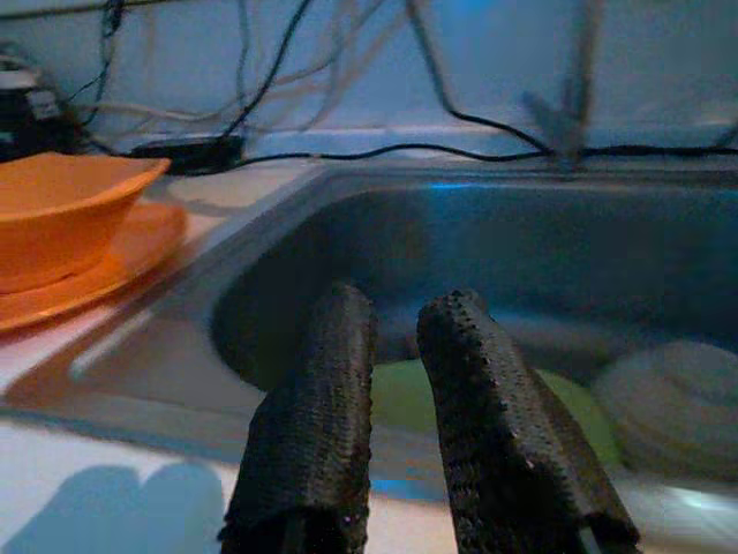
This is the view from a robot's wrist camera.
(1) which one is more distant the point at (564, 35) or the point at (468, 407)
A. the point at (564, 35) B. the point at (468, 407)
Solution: A.
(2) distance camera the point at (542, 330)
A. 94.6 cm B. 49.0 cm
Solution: B.
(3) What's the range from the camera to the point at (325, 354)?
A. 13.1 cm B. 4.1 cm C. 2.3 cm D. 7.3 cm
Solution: D.
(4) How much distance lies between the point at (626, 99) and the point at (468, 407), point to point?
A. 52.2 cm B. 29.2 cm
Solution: A.
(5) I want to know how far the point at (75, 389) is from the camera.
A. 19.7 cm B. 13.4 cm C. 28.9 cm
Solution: A.
